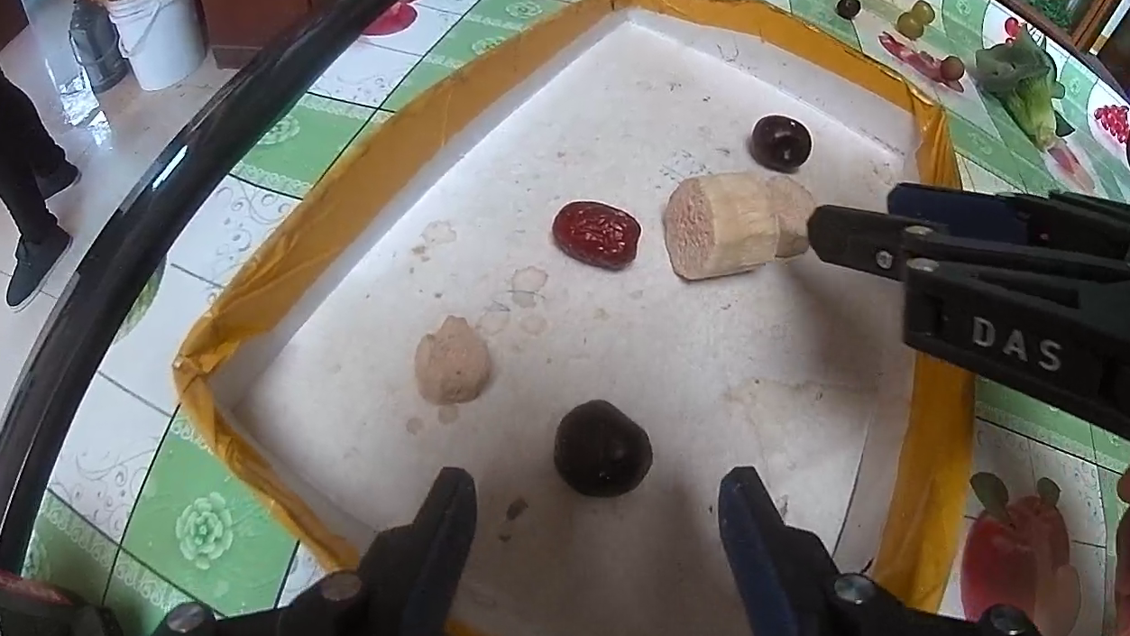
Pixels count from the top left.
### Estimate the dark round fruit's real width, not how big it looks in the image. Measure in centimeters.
Approximately 2.7 cm.

